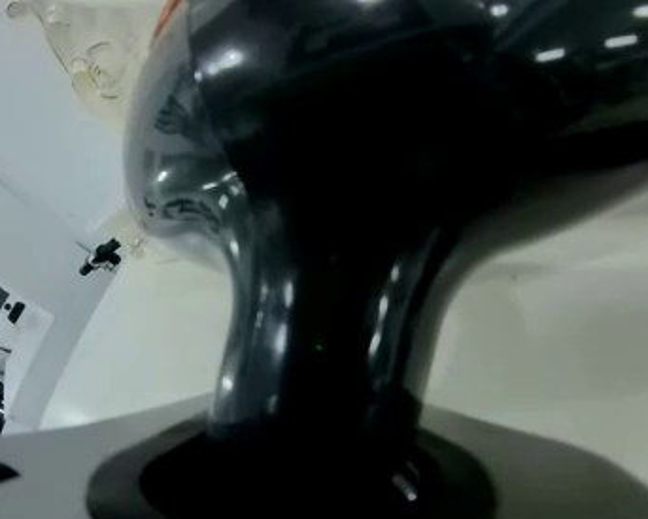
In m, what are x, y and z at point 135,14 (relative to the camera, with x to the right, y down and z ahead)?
(-0.164, -0.217, 0.169)

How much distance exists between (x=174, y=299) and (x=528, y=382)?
265 mm

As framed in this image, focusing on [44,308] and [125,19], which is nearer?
[125,19]

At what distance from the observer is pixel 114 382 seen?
8.82 inches

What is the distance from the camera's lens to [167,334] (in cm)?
21.9

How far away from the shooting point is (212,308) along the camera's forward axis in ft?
0.667

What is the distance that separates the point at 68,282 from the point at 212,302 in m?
0.848

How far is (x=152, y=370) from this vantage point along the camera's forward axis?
0.662 ft

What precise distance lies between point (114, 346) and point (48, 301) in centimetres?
68.9

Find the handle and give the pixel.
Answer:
(314, 304)

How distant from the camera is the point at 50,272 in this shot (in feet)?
2.103

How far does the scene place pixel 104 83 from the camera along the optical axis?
8.61 inches

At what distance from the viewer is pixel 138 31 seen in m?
0.187

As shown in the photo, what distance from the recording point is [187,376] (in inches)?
6.90

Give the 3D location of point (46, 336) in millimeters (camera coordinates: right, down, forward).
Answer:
(-818, 246, 616)

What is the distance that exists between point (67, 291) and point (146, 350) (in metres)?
0.777
